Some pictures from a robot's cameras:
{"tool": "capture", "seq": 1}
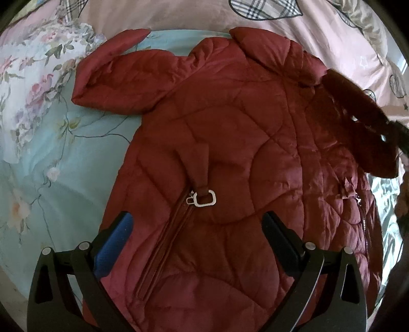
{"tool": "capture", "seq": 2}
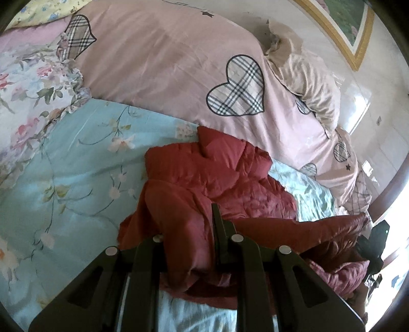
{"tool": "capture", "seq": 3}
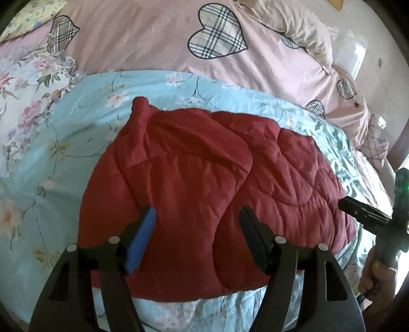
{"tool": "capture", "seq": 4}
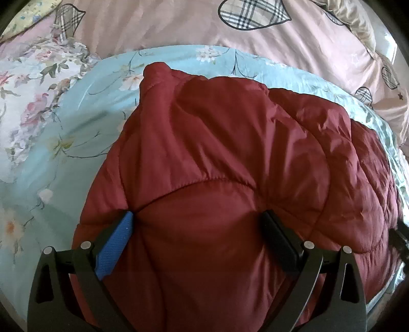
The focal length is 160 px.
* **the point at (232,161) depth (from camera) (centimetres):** 10.4
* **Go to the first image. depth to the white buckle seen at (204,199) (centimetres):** 14.0
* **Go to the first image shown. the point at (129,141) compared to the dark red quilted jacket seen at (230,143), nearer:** dark red quilted jacket seen at (230,143)
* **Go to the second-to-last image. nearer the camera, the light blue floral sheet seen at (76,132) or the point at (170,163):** point at (170,163)
